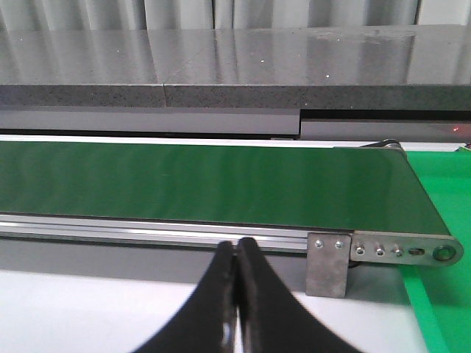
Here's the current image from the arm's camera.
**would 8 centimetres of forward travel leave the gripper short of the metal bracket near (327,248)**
yes

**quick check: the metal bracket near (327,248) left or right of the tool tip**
right

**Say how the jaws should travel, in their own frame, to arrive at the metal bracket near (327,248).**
right 7.2 centimetres; down 9.1 centimetres; forward 15.3 centimetres

